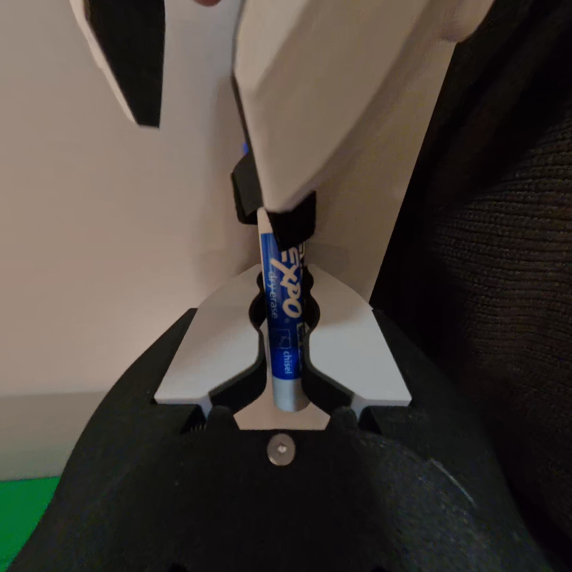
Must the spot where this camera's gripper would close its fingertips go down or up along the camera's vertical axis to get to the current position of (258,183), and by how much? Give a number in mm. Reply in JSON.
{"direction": "up", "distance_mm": 24}

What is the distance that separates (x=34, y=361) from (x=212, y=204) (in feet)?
0.51

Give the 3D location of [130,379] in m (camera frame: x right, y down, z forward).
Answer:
(-0.044, 0.026, 0.068)

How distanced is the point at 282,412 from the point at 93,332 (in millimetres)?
151

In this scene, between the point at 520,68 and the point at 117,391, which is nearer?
the point at 117,391

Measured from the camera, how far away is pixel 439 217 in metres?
0.16

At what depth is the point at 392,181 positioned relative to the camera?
14.8cm

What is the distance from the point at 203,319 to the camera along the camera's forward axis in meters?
0.09

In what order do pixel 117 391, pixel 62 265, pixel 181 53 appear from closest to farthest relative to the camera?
1. pixel 117 391
2. pixel 181 53
3. pixel 62 265

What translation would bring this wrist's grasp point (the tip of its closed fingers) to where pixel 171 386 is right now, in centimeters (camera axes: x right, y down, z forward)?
(-3.0, 3.7, -7.8)

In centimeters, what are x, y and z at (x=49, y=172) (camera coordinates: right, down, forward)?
(-12.1, -5.8, 12.2)

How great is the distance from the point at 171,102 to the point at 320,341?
136mm

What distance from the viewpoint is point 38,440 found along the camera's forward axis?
177mm

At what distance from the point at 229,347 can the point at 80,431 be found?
191 millimetres

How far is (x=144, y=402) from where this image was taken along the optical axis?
6.3 cm

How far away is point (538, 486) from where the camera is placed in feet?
0.52

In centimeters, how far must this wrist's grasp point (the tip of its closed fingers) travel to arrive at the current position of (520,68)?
18.8

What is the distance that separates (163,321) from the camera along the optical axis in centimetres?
15.9

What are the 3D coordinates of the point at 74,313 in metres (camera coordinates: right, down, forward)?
(-0.131, 0.017, 0.149)

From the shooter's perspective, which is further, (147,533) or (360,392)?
(360,392)

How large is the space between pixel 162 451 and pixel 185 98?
148 mm

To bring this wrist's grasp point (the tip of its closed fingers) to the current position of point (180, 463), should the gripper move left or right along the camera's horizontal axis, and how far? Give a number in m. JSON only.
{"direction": "left", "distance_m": 0.020}

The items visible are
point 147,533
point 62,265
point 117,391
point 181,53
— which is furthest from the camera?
point 62,265

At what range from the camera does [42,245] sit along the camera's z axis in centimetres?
13.3

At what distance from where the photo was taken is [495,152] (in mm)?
145

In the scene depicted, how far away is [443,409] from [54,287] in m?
0.20

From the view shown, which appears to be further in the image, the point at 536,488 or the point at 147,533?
the point at 536,488
